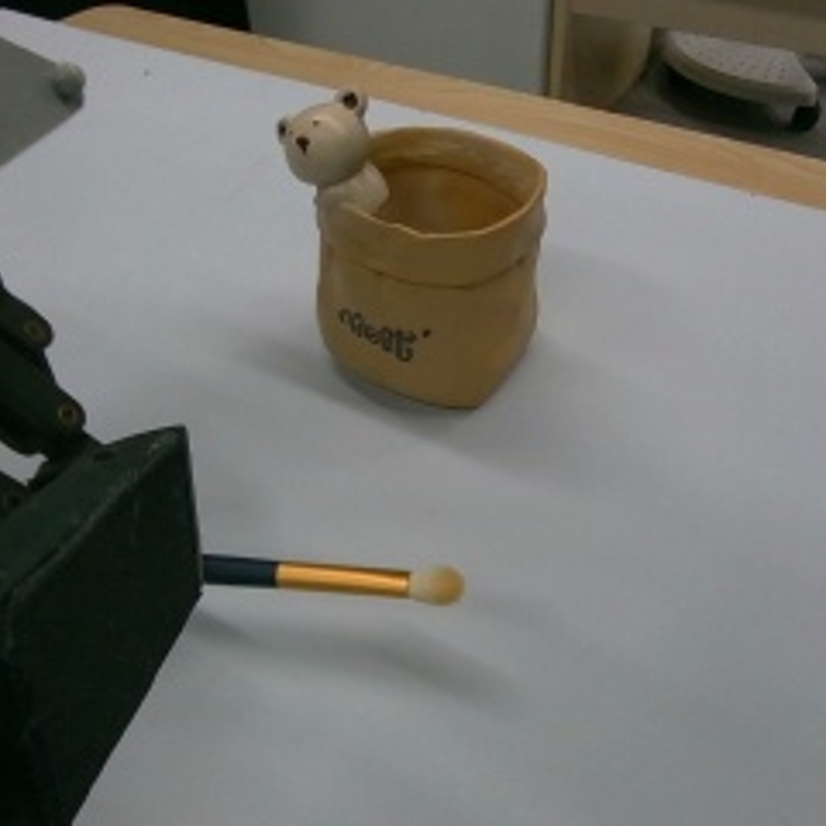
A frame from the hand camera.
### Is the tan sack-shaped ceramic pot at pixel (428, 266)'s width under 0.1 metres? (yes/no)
Yes.

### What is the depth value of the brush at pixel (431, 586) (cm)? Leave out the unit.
19.2

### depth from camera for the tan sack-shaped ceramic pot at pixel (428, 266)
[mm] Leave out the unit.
231

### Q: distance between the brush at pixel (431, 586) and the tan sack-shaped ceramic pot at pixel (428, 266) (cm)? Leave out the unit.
9.8

